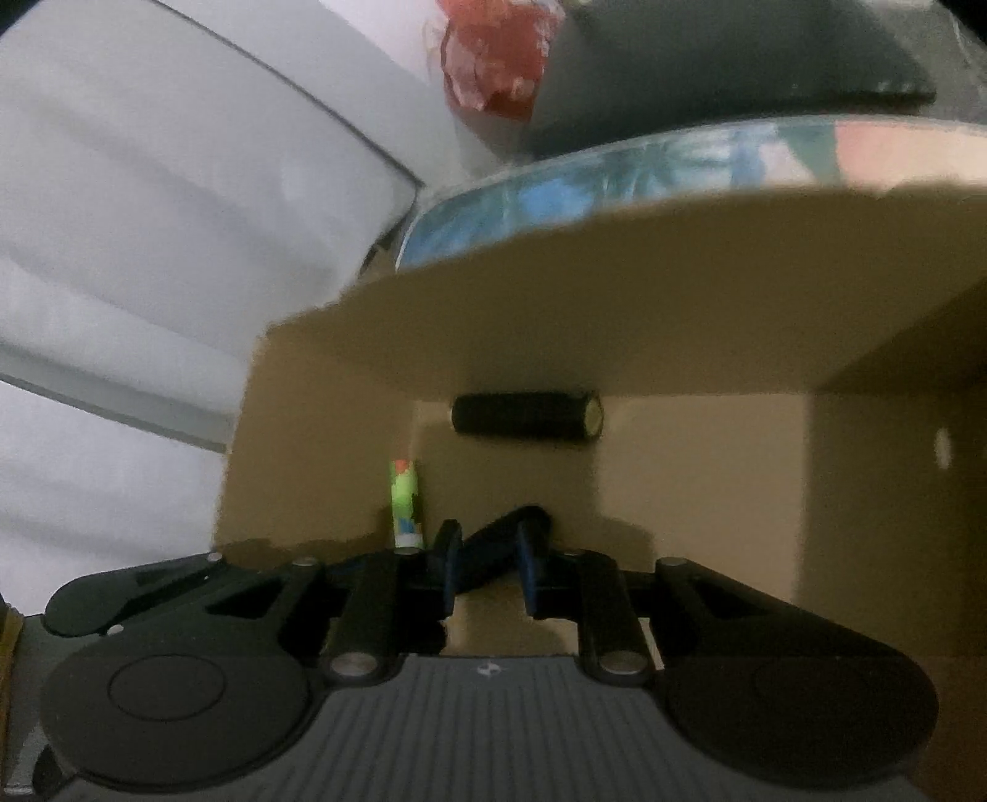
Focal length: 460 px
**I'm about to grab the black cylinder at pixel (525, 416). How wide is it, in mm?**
23

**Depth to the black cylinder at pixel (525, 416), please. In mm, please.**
204

